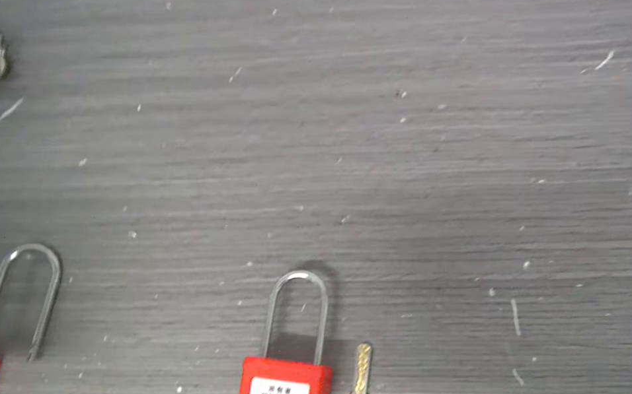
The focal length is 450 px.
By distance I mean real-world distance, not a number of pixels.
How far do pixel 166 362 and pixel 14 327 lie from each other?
0.09 meters

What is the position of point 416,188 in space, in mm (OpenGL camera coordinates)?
(53, 4, -231)

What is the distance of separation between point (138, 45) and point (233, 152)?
92 mm

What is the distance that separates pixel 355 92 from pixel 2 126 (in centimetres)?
21.2

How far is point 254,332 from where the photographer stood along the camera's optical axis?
0.750 ft

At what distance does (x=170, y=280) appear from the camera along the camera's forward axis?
25.0cm

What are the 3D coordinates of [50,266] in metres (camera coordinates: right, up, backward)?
(-0.143, -0.038, -0.270)

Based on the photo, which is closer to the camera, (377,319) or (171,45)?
(377,319)

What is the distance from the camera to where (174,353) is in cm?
23.6

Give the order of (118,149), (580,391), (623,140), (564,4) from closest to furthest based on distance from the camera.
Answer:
(580,391) → (623,140) → (564,4) → (118,149)

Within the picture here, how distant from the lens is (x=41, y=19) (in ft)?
1.07

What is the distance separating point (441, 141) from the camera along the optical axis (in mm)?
236

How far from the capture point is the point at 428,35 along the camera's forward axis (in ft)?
0.85

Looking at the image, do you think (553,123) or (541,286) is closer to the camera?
(541,286)

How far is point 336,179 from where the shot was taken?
0.801ft

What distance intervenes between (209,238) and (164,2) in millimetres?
145

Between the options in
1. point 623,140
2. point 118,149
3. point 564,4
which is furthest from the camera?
point 118,149

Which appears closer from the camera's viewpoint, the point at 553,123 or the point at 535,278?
the point at 535,278

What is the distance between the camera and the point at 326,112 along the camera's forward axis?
0.848 ft

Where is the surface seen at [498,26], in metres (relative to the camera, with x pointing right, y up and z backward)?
(0.102, 0.087, -0.249)

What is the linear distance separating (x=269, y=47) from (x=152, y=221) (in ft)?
0.37

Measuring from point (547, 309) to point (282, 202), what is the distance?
5.74 inches

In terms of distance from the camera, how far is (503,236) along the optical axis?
0.692ft
